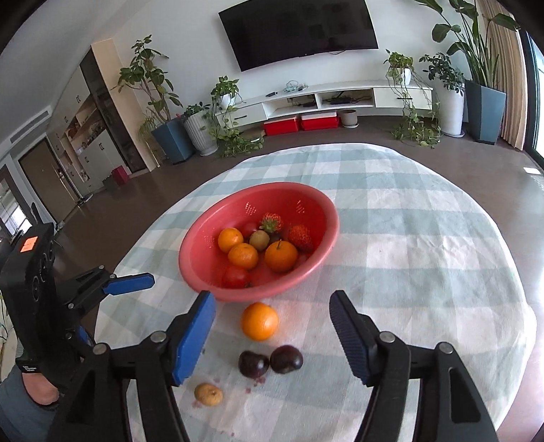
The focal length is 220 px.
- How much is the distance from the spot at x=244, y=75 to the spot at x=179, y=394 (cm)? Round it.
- 242 centimeters
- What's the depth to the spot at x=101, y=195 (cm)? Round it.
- 317 centimeters
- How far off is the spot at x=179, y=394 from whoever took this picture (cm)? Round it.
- 17 centimeters
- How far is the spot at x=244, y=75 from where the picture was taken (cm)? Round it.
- 188 centimeters
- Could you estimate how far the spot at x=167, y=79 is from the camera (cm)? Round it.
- 190 centimeters
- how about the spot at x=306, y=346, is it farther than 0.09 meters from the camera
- yep
